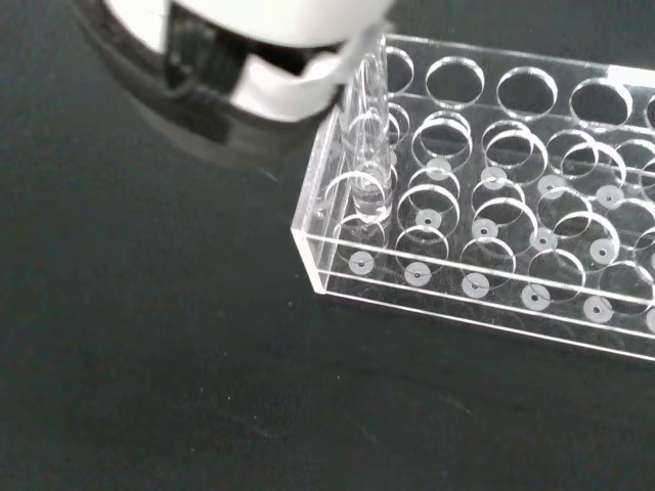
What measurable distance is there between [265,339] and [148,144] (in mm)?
111

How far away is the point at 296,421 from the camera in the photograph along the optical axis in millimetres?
249

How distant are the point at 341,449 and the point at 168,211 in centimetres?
12.9

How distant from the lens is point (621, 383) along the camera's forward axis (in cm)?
24.4

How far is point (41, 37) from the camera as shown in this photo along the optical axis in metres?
0.323

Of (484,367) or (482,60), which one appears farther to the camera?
(484,367)

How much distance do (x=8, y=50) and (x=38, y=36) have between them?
0.054 feet

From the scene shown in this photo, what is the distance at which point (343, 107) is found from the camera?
0.660ft

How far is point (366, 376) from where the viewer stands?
0.828 feet

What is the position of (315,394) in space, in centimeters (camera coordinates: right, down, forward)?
(-0.6, 6.0, 25.2)

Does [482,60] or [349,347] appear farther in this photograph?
[349,347]

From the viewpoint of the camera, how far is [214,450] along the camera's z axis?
0.248m

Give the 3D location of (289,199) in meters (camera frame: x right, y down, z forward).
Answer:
(-0.019, -0.021, 0.282)

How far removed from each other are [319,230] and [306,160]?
78mm

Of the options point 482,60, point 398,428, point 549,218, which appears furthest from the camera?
point 549,218

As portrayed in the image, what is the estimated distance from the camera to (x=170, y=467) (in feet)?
0.810

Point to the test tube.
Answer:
(368,142)

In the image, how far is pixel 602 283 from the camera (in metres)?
0.254
